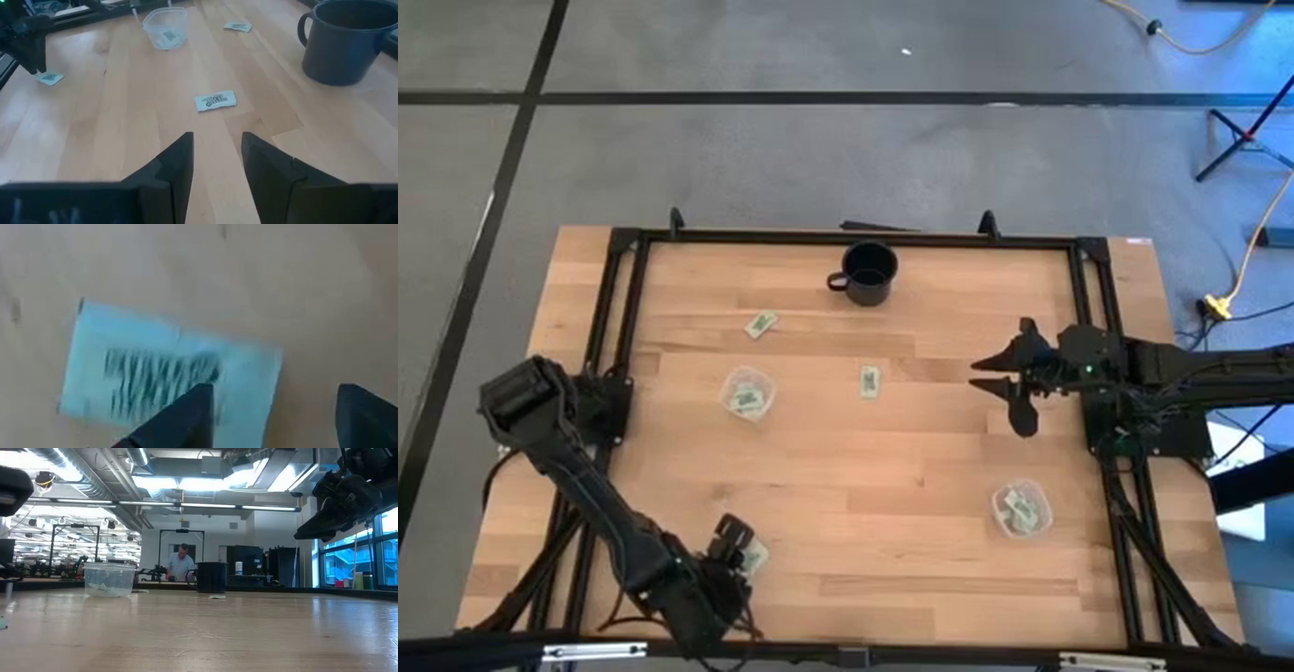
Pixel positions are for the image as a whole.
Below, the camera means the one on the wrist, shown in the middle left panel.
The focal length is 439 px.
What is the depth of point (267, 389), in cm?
12.0
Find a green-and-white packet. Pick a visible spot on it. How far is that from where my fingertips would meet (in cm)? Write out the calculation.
Where the fingertips would meet: pixel (263, 404), depth ≈ 11.0 cm
Green-and-white packet: pixel (169, 378), depth ≈ 12.5 cm
Forward = object depth - fingertip depth = 12.5 - 11.0 = 1.5 cm
Right of the fingertips ≈ -2.5 cm
Down from the fingertips ≈ -0.5 cm
Straight-line distance = √(forward² + right² + down²) = √(1.5² + (-2.5)² + (-0.5)²) = 3.0 cm
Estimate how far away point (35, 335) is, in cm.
13.5
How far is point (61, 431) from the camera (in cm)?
13.3
